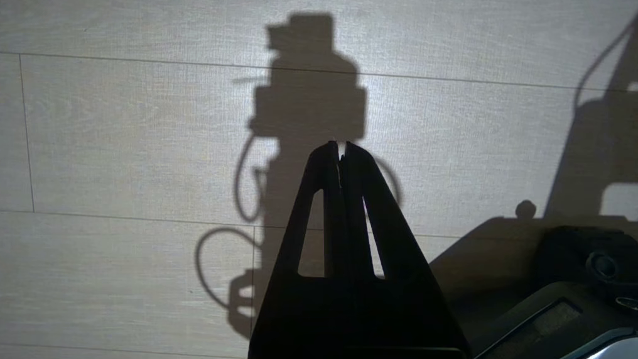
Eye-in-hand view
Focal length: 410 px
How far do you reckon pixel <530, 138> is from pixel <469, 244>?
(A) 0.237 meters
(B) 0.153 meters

B

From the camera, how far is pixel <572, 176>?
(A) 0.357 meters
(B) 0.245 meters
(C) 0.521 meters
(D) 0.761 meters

C

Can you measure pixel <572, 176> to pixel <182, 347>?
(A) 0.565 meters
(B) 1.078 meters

A

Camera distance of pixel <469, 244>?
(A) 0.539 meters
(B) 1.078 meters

A

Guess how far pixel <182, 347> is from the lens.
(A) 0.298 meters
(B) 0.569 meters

B

